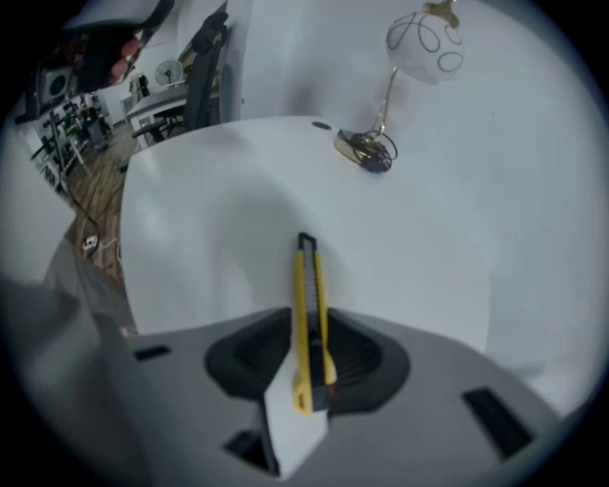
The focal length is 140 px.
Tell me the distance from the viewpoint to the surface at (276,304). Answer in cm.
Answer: 12.0
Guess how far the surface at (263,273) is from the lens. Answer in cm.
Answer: 13.3
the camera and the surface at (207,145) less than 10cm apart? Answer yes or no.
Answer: no
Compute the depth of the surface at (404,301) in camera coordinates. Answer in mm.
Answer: 151
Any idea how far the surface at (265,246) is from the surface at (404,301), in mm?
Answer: 180
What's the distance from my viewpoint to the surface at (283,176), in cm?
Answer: 21.3
